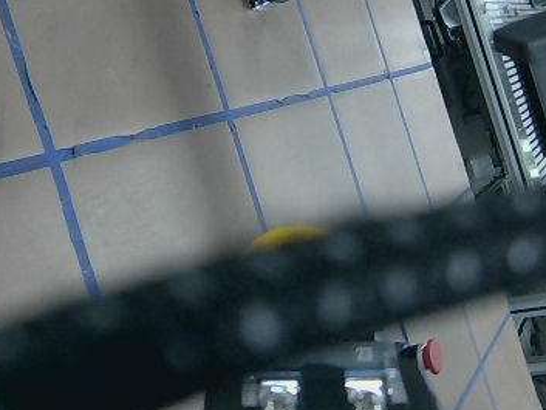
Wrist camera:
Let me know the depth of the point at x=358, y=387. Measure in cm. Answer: 13 centimeters
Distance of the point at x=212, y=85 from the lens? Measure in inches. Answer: 28 inches
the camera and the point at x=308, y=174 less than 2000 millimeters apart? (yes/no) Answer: Yes
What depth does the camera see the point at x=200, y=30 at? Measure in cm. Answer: 71 centimeters
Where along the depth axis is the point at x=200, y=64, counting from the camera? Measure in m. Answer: 0.70 meters
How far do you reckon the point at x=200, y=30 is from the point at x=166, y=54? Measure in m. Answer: 0.07 meters
